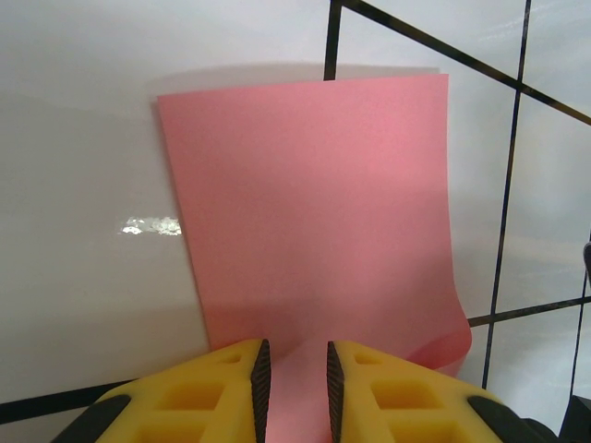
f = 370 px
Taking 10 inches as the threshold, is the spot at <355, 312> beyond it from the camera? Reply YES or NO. NO
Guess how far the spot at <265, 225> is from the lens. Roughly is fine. Approximately 4 inches
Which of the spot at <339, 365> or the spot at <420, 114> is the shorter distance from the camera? The spot at <339, 365>
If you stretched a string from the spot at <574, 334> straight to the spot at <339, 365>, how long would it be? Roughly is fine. Approximately 8 inches
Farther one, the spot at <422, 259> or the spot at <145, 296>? The spot at <422, 259>
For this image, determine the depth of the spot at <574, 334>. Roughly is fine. Approximately 8 inches
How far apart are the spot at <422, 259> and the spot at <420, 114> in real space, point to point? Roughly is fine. Approximately 2 inches
